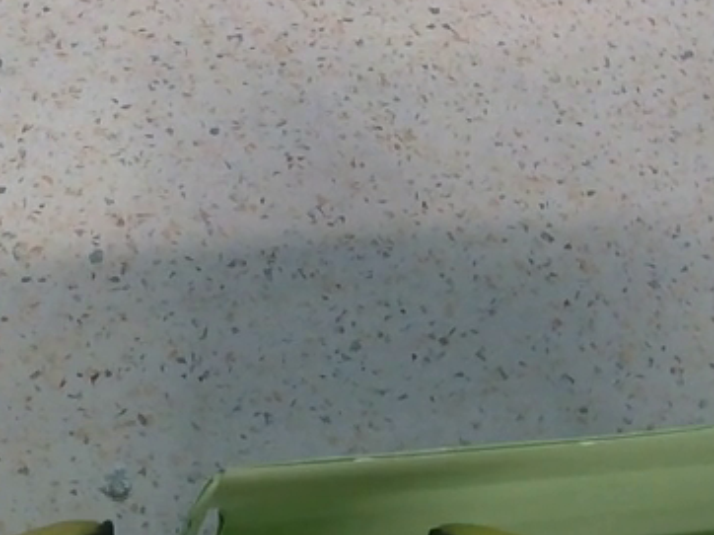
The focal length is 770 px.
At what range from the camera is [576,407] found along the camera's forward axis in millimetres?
252

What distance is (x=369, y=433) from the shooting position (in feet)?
0.757

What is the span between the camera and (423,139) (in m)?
0.286

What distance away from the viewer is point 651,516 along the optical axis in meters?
0.164

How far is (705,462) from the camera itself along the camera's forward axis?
15.2 cm

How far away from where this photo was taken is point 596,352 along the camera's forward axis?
26.3cm

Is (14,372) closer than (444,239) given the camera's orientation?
Yes

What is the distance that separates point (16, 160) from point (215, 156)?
0.217ft

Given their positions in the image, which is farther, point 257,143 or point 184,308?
point 257,143

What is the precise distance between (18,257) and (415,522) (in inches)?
5.89

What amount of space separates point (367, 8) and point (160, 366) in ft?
0.554

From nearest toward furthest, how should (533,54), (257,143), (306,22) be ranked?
(257,143), (306,22), (533,54)

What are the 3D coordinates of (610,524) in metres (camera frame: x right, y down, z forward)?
(0.052, 0.053, 0.164)

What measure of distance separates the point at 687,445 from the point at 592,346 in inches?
4.65

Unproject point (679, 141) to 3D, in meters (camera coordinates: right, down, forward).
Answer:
(0.124, -0.049, 0.316)

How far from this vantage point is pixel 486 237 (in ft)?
0.896

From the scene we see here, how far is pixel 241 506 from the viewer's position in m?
0.126

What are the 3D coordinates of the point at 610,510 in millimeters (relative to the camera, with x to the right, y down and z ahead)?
(50, 49, 160)

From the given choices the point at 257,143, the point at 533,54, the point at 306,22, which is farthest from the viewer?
the point at 533,54

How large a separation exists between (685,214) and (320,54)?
0.484 feet

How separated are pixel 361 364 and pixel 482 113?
11.4 centimetres

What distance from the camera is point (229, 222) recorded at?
0.251m
